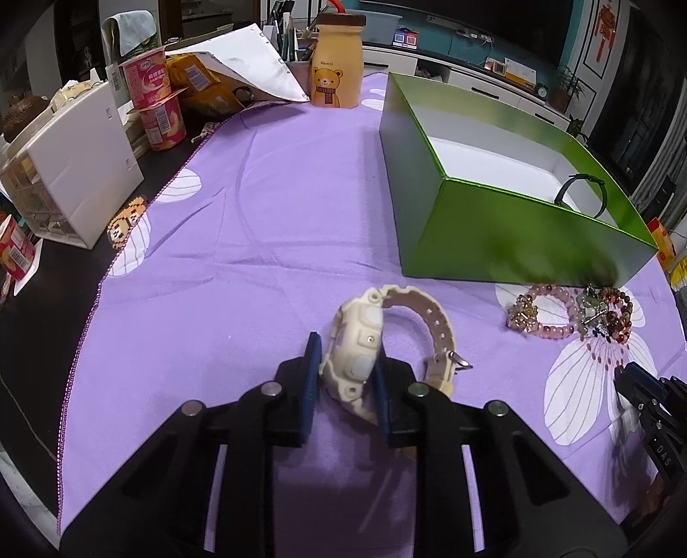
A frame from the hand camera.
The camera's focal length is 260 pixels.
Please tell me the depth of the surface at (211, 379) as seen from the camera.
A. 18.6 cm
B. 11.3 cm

B

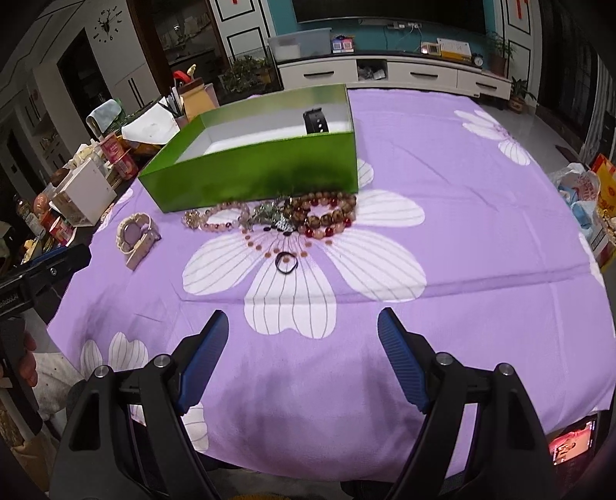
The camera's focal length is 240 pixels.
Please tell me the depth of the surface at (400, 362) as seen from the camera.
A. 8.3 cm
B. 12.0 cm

A

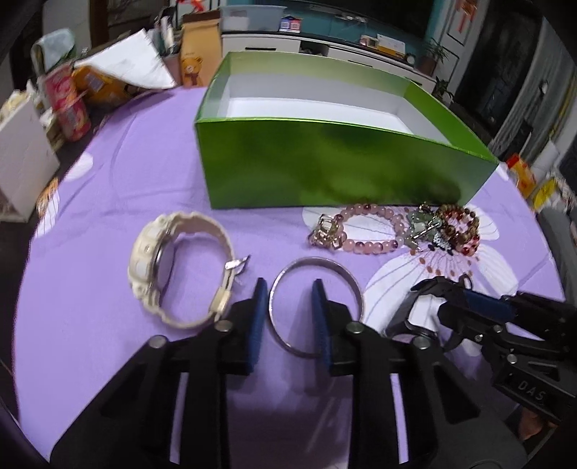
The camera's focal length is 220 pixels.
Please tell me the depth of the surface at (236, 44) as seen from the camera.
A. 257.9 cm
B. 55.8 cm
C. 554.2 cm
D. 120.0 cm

D

